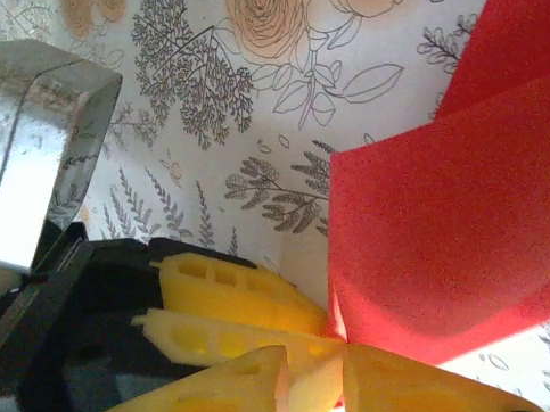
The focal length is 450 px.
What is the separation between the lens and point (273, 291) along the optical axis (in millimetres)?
156

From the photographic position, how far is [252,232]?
174mm

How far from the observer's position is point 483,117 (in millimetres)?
95

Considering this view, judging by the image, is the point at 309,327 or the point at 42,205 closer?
the point at 42,205

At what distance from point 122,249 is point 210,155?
54mm

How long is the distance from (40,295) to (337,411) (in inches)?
4.18

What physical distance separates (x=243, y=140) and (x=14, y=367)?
98 millimetres

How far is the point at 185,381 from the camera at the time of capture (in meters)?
0.076

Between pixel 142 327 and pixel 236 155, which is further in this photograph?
pixel 236 155

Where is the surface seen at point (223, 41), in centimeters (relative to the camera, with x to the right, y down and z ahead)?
(-1.8, -5.9, 16.0)

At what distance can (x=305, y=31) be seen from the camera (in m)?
0.132

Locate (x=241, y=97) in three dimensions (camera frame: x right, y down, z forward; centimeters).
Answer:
(-1.2, -3.9, 16.0)

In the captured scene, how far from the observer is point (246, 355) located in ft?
0.276

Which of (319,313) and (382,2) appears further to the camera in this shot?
(319,313)

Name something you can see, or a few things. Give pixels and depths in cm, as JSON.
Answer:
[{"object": "printed label", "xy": [22, 139], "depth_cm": 9.2}]

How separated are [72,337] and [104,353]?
0.013 meters

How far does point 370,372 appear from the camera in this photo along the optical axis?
75 mm

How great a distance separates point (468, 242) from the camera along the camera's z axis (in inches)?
3.98
